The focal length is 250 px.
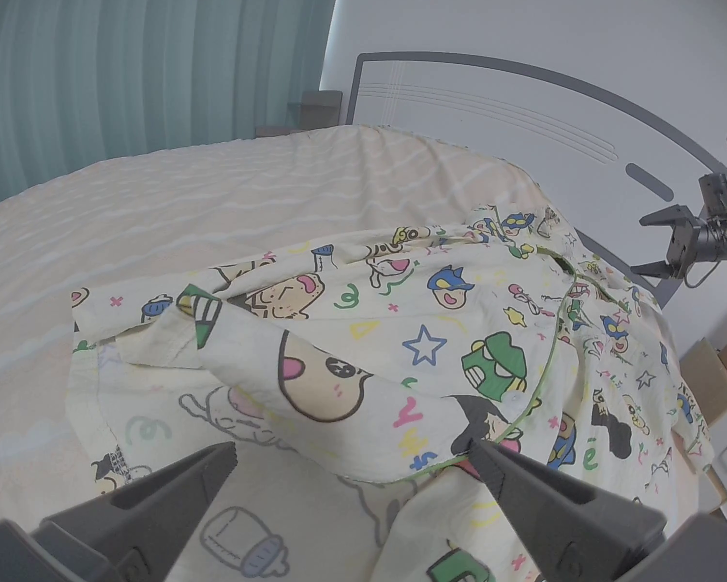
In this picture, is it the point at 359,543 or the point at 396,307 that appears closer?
the point at 359,543

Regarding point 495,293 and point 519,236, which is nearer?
point 495,293

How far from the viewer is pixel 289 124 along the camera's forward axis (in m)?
1.333

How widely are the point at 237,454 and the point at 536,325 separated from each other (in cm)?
22.1

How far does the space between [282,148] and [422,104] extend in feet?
1.924

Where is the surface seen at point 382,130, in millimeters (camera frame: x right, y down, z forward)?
(55, -437, 628)

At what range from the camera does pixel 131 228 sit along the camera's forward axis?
218 mm

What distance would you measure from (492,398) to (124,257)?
0.315 meters

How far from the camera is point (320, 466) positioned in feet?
0.277

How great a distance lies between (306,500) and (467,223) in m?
0.378

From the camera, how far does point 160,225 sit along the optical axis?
230 mm

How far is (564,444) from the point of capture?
10.1 centimetres

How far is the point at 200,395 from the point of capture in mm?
94

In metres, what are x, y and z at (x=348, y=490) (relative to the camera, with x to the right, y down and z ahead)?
(-0.005, 0.077, 0.079)

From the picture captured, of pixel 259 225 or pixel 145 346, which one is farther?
pixel 259 225

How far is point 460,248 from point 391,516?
0.694ft

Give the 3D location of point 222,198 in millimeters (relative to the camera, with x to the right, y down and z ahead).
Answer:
(-193, -133, 311)

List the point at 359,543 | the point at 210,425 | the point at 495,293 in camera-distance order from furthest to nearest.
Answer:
the point at 495,293 > the point at 210,425 > the point at 359,543

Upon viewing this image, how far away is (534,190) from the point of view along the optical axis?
47.9 cm

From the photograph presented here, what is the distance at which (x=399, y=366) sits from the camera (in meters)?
0.132

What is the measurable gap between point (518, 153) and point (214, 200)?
0.849 m

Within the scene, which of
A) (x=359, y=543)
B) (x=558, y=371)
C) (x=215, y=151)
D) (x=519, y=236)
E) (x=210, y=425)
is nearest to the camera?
(x=359, y=543)

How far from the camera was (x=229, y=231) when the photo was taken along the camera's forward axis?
0.234m
